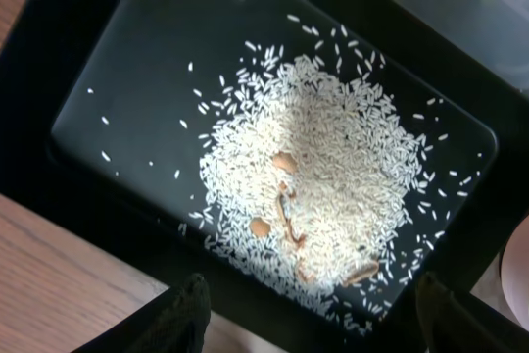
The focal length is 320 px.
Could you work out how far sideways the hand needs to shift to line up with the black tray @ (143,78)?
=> Left: 10.1 cm.
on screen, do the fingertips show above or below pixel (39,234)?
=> Below.
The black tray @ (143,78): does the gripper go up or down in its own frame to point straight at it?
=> Up.
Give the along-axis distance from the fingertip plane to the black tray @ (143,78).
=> 12.8 cm.
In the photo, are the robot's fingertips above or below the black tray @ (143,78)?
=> Below.
